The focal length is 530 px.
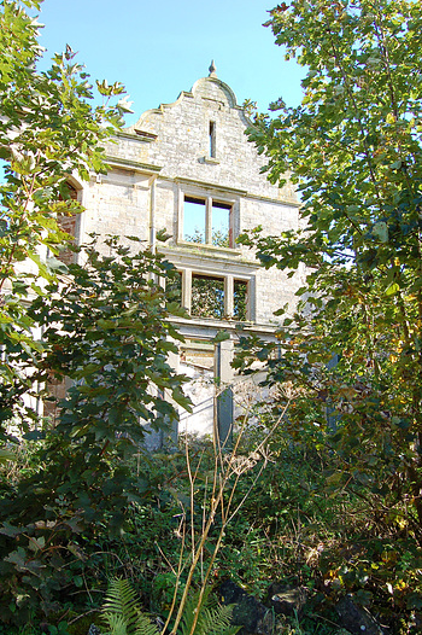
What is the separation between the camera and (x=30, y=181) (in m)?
2.98

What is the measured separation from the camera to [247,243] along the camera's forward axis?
406 cm

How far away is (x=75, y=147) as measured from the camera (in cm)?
334

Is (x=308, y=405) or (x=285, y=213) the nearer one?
(x=308, y=405)

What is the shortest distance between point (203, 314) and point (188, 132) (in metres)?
5.15

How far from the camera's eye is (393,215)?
119 inches

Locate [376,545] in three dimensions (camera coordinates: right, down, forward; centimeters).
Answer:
(105, 145, 337)

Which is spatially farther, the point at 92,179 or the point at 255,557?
the point at 92,179

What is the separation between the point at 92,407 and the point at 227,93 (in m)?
13.7

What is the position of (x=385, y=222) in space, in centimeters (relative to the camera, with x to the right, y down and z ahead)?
(97, -53, 299)

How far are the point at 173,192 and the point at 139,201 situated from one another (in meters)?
1.00

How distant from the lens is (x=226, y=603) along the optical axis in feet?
11.0

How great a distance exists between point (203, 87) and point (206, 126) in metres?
1.20

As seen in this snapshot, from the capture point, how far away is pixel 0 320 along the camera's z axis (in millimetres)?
2393

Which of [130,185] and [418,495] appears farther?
[130,185]

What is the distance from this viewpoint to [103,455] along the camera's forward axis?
3.02 m

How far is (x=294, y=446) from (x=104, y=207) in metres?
9.15

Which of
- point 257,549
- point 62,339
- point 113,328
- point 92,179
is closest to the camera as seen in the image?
point 113,328

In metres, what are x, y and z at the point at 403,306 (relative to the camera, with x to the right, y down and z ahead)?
(1.37, -0.08, 3.82)

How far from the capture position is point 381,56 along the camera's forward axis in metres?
3.92

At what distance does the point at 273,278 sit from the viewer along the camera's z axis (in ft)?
45.6

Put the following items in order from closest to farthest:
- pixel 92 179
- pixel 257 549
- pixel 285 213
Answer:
1. pixel 257 549
2. pixel 92 179
3. pixel 285 213

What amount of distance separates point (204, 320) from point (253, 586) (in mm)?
9064
